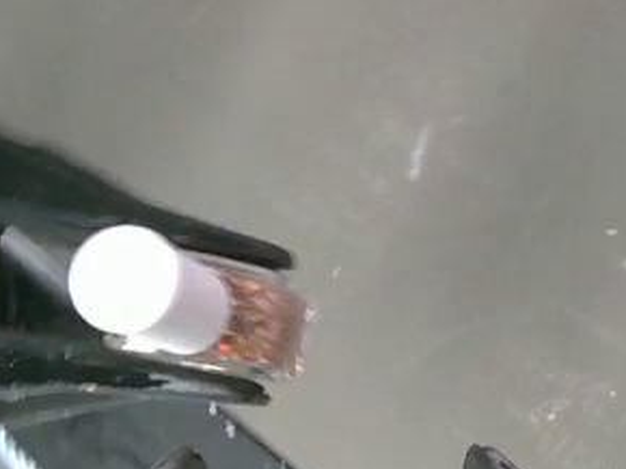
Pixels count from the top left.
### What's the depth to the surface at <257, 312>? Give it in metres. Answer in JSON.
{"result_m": 0.16}

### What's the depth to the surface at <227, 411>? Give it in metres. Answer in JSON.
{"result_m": 0.47}

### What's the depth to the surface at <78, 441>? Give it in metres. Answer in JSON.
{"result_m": 0.52}

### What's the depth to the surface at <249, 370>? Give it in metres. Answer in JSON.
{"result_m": 0.17}

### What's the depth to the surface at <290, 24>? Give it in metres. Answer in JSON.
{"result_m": 0.48}

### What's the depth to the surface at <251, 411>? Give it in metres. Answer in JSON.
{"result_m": 0.47}

